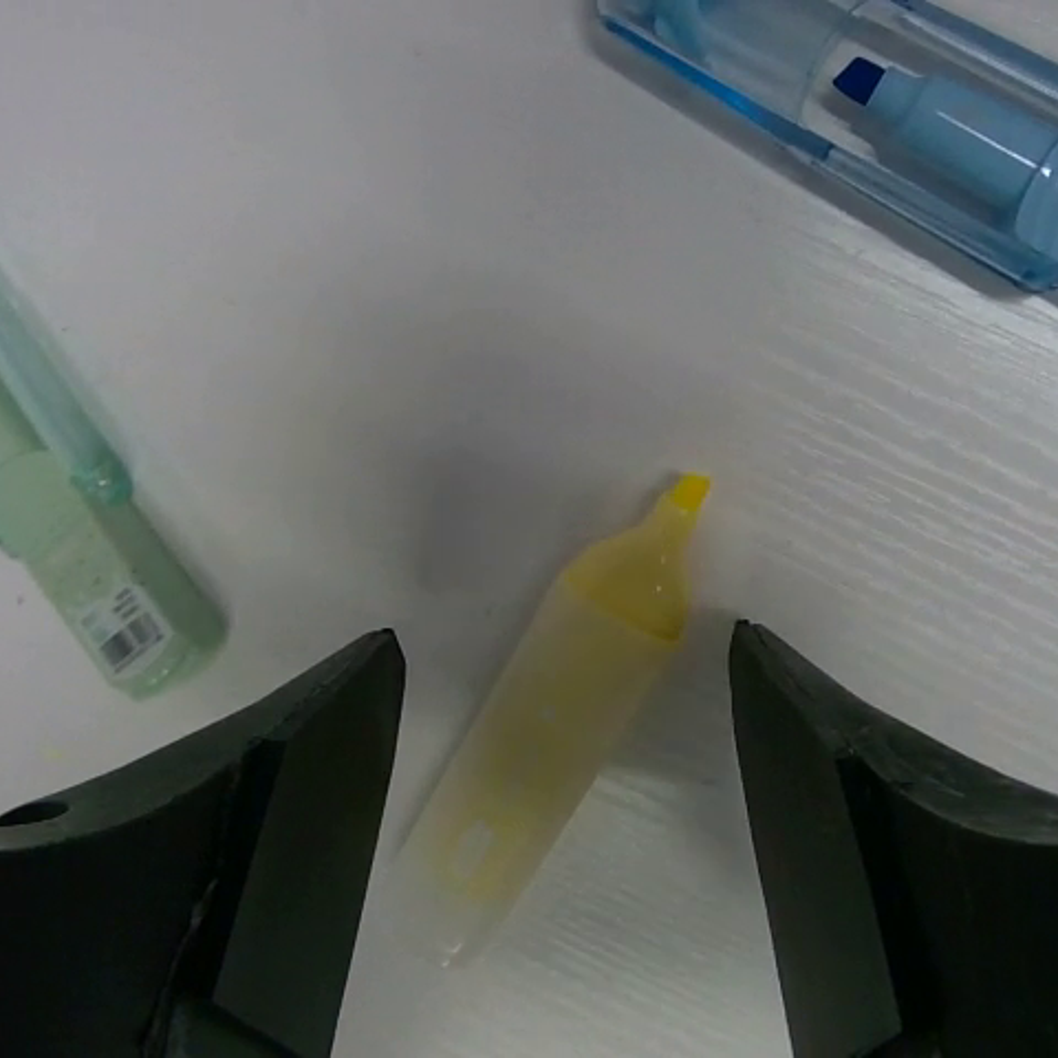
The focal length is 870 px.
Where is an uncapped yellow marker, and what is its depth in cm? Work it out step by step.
Location: (565, 702)
Edges: (498, 674), (615, 744)
Apparent size = √((615 - 498)² + (744 - 674)²) = 136 px
True size ≈ 2.4 cm
Distance = focal length × true size / apparent size = 870 × 2.4 / 136 = 15.4 cm
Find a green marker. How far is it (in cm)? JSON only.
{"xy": [23, 472], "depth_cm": 15.6}
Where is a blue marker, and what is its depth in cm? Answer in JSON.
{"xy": [988, 139], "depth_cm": 12.0}
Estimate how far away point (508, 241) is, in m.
0.144
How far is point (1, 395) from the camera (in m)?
0.156
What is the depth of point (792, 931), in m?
0.104
